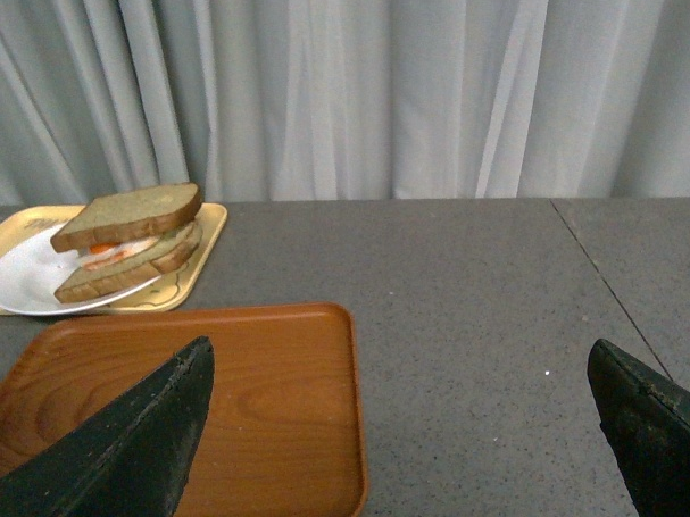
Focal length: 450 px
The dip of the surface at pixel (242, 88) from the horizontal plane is 86 degrees.
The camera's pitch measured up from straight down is 55 degrees.
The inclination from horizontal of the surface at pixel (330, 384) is 1 degree.
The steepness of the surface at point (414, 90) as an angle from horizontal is 86 degrees.
